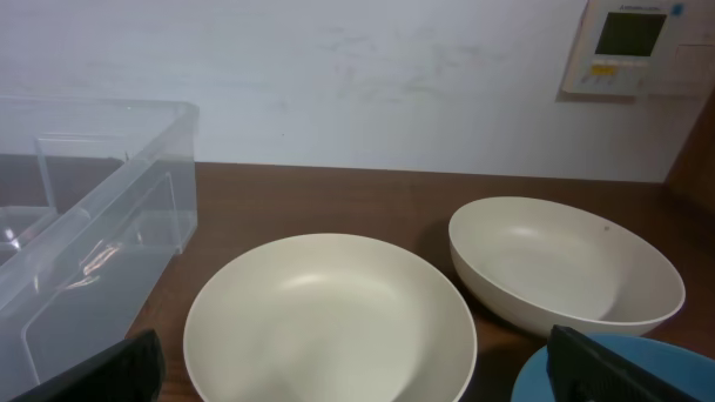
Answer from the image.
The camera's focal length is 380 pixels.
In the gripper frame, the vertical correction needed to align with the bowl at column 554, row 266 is 0.157 meters down.
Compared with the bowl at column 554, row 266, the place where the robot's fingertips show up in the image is lower.
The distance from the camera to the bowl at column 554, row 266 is 0.416 meters.
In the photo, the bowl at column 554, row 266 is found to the right of the gripper.
